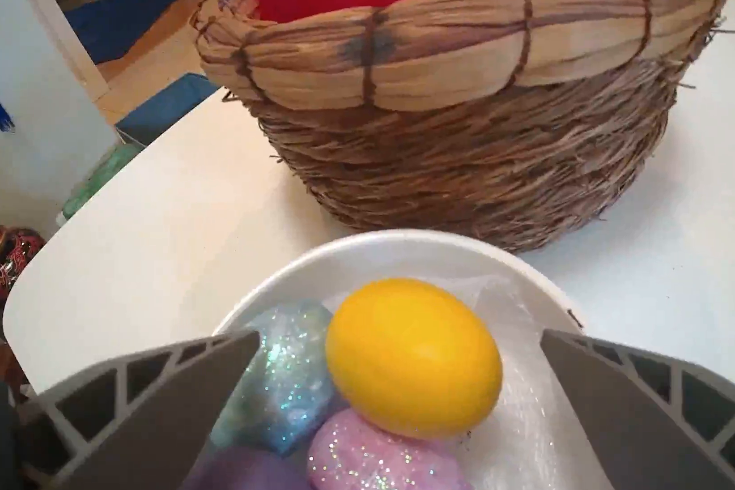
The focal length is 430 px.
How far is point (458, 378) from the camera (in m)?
0.101
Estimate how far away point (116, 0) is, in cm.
369.5
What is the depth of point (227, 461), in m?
0.105
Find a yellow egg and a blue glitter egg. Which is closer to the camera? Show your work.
Yellow egg: pixel (413, 360), depth ≈ 10.2 cm
Blue glitter egg: pixel (281, 398), depth ≈ 12.3 cm
Depths: 10.2 < 12.3
Closer: yellow egg
